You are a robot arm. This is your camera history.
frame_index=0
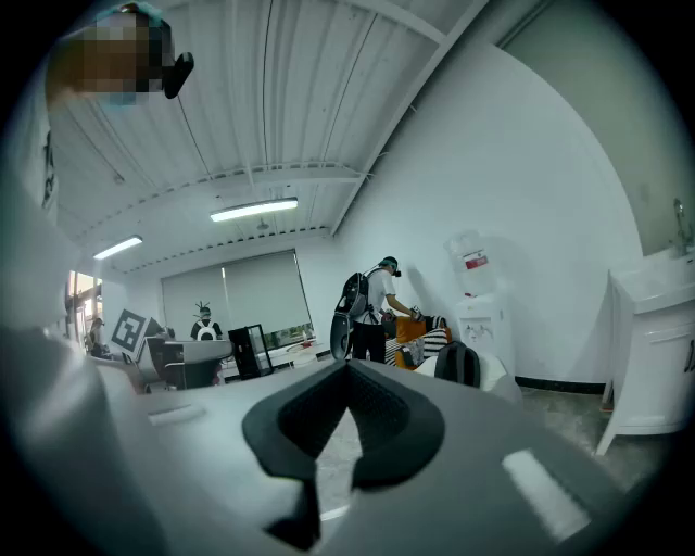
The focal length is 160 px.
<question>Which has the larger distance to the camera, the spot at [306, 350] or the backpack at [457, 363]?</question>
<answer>the spot at [306, 350]</answer>
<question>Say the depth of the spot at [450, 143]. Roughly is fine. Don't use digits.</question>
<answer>one hundred two centimetres</answer>
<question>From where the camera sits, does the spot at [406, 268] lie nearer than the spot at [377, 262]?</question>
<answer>yes</answer>
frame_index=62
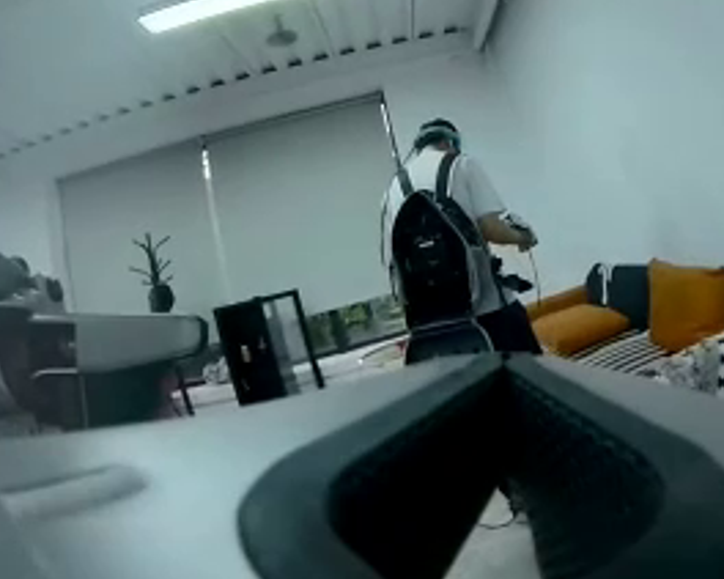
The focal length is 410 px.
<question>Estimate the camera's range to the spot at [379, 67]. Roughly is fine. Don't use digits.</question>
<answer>three hundred thirty-nine centimetres</answer>
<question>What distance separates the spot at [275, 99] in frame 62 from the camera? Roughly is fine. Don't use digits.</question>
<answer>three hundred sixty centimetres</answer>
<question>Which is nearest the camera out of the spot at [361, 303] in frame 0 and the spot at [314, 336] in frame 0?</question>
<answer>the spot at [361, 303] in frame 0</answer>
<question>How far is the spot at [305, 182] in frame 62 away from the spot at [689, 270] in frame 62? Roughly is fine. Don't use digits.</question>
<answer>three hundred seventeen centimetres</answer>
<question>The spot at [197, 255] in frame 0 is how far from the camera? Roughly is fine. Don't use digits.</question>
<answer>two hundred ninety-one centimetres</answer>
